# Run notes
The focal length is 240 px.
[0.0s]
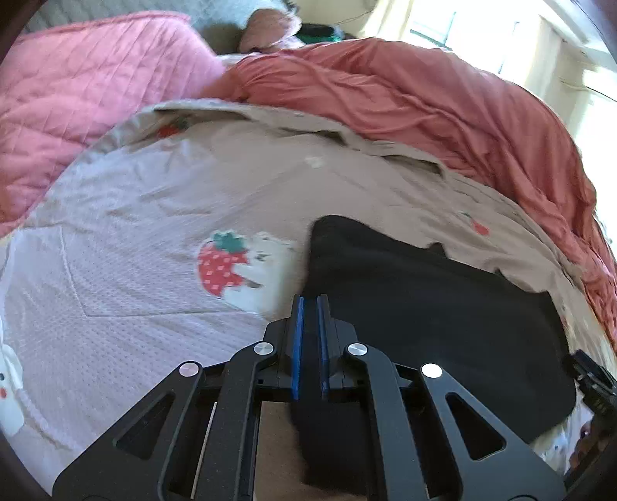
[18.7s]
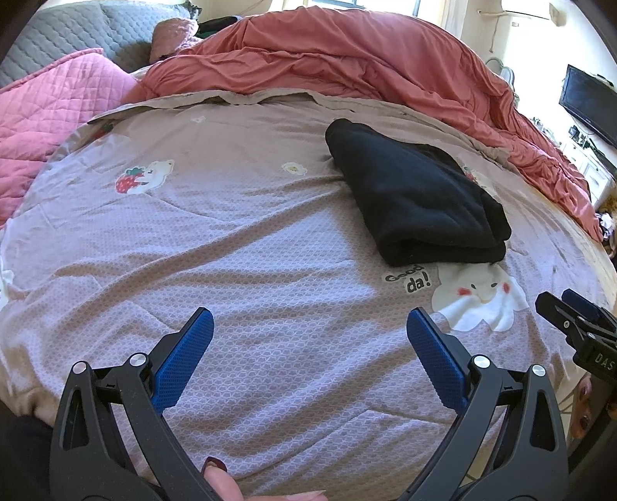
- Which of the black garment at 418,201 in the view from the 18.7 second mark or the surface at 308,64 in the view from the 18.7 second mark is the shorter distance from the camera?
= black garment at 418,201 in the view from the 18.7 second mark
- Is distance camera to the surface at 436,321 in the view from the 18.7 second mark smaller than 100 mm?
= no
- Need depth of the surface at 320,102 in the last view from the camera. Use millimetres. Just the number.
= 522
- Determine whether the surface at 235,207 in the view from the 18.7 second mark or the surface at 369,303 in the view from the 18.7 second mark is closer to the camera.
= surface at 369,303 in the view from the 18.7 second mark
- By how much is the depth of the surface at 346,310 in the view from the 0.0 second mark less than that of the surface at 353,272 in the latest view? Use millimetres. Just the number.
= 38
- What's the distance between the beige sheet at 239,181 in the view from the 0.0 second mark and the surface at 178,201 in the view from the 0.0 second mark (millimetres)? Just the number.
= 81
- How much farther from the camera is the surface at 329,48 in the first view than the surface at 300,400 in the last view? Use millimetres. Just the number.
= 380
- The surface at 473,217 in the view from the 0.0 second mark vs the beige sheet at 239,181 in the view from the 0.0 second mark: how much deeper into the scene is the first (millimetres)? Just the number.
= 97
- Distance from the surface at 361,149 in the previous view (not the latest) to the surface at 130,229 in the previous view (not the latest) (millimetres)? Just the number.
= 415
